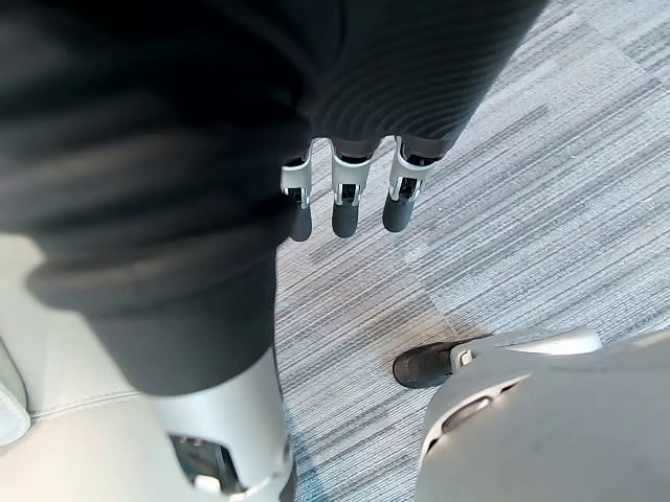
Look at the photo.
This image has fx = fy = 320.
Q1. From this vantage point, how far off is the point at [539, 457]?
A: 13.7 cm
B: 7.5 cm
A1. A: 13.7 cm

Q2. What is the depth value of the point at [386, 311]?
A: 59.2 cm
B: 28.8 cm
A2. A: 59.2 cm

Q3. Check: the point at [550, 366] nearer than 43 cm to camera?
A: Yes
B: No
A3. A: Yes

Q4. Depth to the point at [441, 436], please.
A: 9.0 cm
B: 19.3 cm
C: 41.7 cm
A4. B: 19.3 cm

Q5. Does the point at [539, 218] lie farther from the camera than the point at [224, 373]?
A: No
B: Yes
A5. B: Yes

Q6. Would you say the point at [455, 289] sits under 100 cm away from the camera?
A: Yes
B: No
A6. A: Yes

